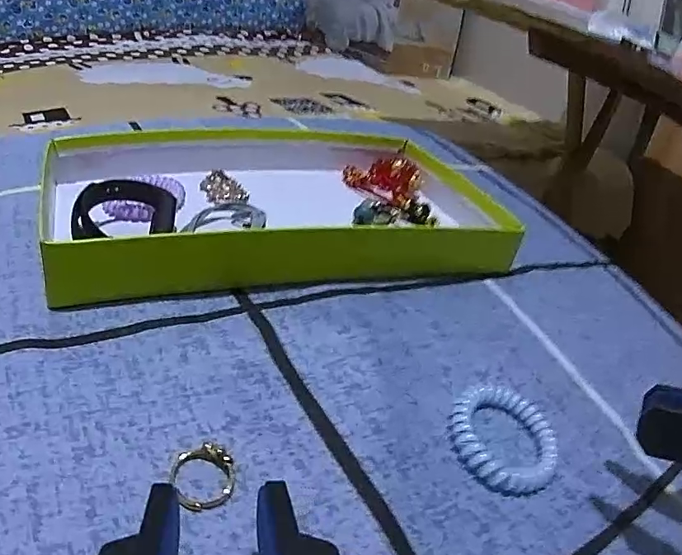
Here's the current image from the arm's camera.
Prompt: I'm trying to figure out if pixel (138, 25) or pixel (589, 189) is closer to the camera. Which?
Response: Pixel (589, 189).

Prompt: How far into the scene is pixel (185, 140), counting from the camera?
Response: 33.8 centimetres.

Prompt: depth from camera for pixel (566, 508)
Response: 17.5 centimetres.

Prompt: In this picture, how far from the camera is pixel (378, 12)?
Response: 130.0 centimetres.

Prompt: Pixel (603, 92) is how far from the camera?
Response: 96.0 centimetres.

